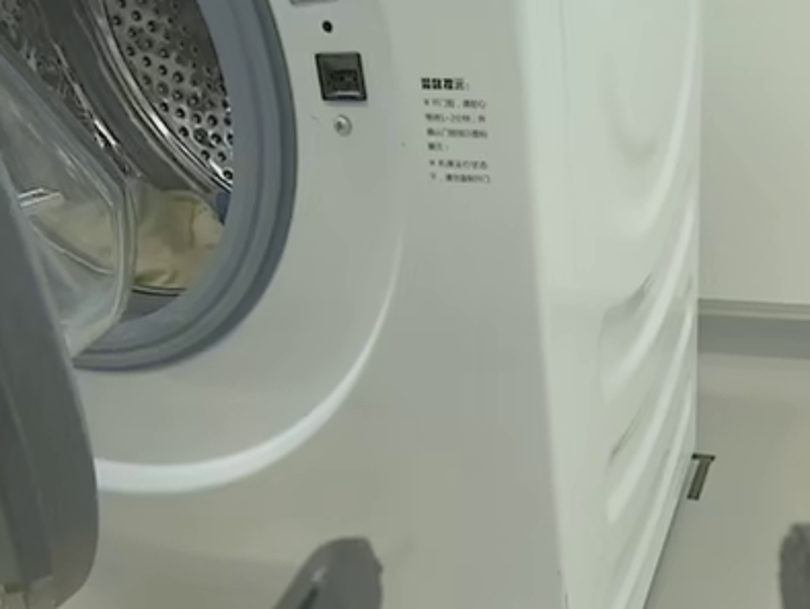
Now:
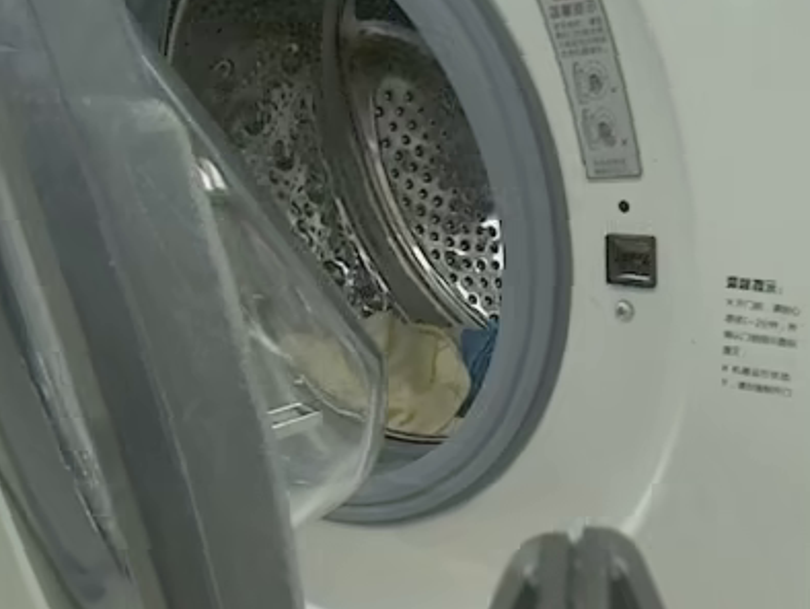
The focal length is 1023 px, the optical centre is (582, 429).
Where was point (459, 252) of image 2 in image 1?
[208, 128]
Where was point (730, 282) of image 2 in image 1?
[425, 84]
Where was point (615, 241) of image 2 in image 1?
[325, 60]
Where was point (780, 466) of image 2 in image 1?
[491, 247]
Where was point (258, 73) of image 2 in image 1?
out of view
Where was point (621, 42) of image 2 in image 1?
out of view
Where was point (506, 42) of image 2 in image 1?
out of view
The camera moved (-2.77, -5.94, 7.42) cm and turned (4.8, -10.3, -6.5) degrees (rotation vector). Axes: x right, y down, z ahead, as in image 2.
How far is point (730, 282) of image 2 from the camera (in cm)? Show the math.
Match in image 1: (425, 84)
Lens distortion: small
Corrected for the turn = (425, 84) rotated by (-4.8, 10.3, 6.5) degrees = (645, 175)
Disparity in y = 175 - 282 = -107 px
Pixels from centre = 175 - 429 = -254 px
Depth = (focal length * move down - pixels from centre * move ahead) / disparity = (1023 * (-5.94) - (-254) * 7.42) / (-107) = (-6076.62 - (-1884.68)) / (-107) = -4191.94 / (-107) = 39.2 cm
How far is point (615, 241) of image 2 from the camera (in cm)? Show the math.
Match in image 1: (325, 60)
Lens distortion: small
Corrected for the turn = (325, 60) rotated by (-4.8, 10.3, 6.5) degrees = (554, 147)
Disparity in y = 147 - 241 = -94 px
Pixels from centre = 147 - 429 = -282 px
Depth = (focal length * move down - pixels from centre * move ahead) / disparity = (1023 * (-5.94) - (-282) * 7.42) / (-94) = (-6076.62 - (-2092.44)) / (-94) = -3984.18 / (-94) = 42.4 cm
